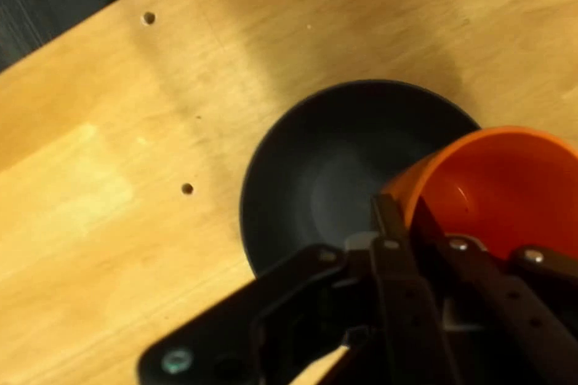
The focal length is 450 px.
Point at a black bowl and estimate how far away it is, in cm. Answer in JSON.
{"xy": [359, 131], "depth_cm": 33.5}
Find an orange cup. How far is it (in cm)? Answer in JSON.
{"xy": [509, 187], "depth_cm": 22.0}
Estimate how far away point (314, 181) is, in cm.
35.0
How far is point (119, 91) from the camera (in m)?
0.359
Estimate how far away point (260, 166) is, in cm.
29.8
